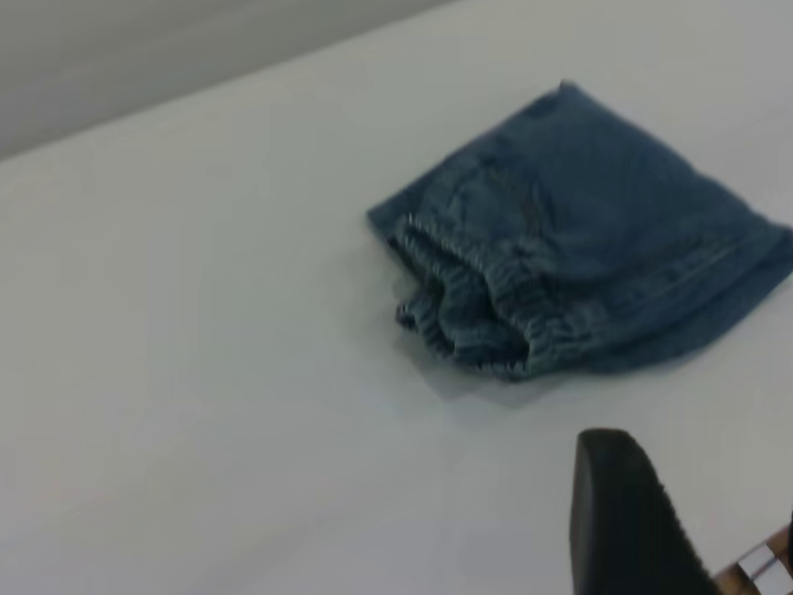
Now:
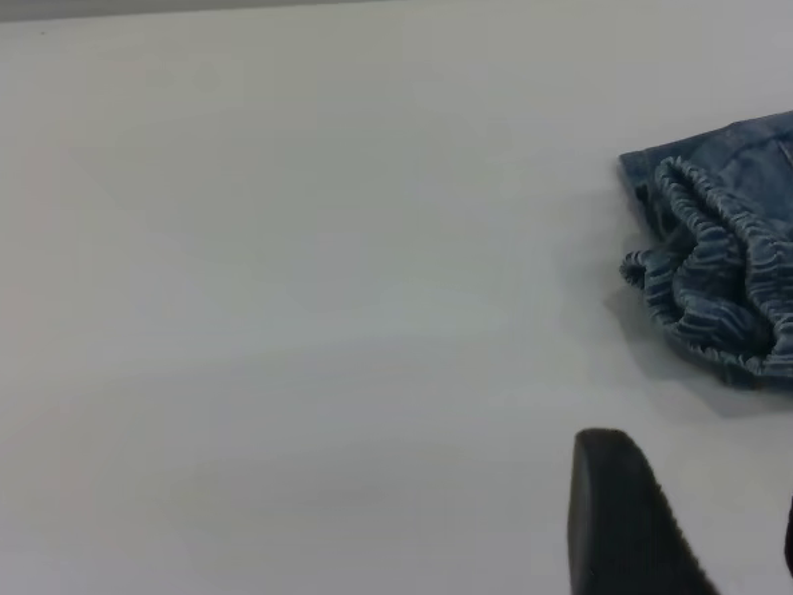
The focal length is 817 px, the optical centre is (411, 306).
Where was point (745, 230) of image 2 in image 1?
[479, 264]
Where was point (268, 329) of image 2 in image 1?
[106, 482]
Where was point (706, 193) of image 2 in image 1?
[440, 242]
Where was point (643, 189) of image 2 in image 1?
[393, 239]
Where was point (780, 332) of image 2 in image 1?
[529, 338]
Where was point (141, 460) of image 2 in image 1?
out of view
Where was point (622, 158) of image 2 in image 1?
[368, 214]
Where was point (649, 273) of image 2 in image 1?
[418, 320]
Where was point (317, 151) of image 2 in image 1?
[93, 292]
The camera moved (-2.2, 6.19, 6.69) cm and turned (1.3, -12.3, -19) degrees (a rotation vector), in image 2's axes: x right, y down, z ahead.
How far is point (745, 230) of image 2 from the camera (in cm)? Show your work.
Same point in image 1: (479, 264)
Lens distortion: small
With the camera's turn undone = (479, 264) rotated by (-1.3, 12.3, 19) degrees = (666, 336)
Disparity in y = 336 - 230 = 106 px
Pixels from centre = 336 - 306 = 30 px
Depth = (focal length * move down - pixels from centre * move ahead) / disparity = (817 * 6.19 - 30 * 6.69) / 106 = (5057.23 - 200.7) / 106 = 4856.53 / 106 = 45.8 cm
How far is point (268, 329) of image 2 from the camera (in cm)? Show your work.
Same point in image 1: (106, 482)
Lens distortion: small
With the camera's turn undone = (106, 482) rotated by (-1.3, 12.3, 19) degrees = (250, 415)
Disparity in y = 415 - 329 = 86 px
Pixels from centre = 415 - 306 = 109 px
Depth = (focal length * move down - pixels from centre * move ahead) / disparity = (817 * 6.19 - 109 * 6.69) / 86 = (5057.23 - 729.21) / 86 = 4328.02 / 86 = 50.3 cm
